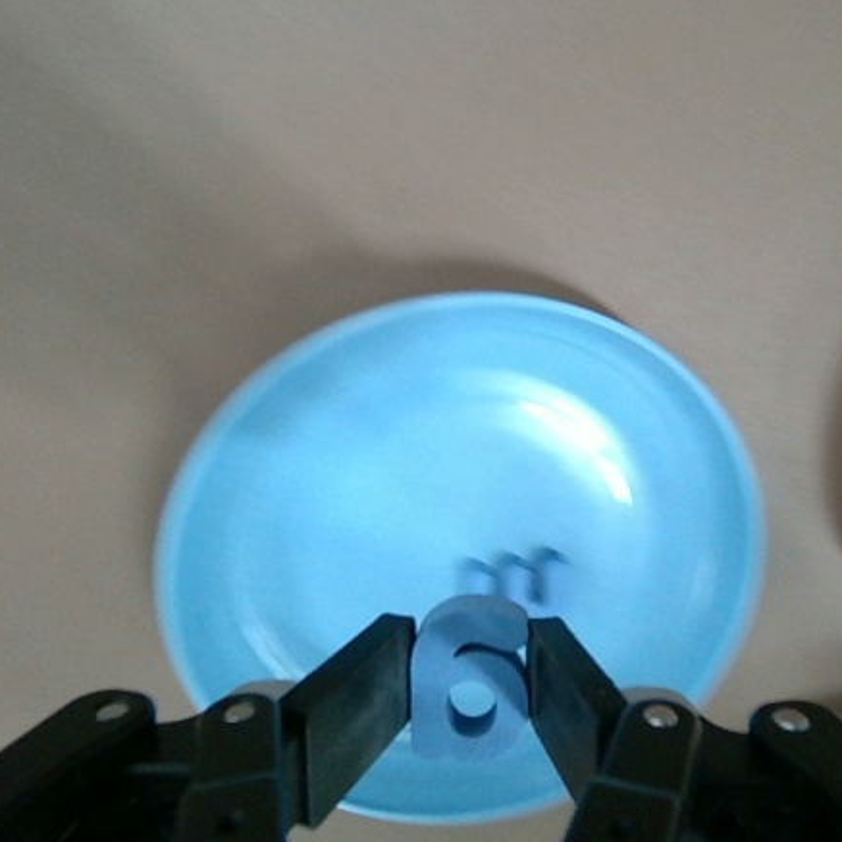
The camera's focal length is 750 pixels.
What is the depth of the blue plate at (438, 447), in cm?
23.9
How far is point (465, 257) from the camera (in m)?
0.240
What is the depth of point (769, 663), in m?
0.311
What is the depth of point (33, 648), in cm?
25.4
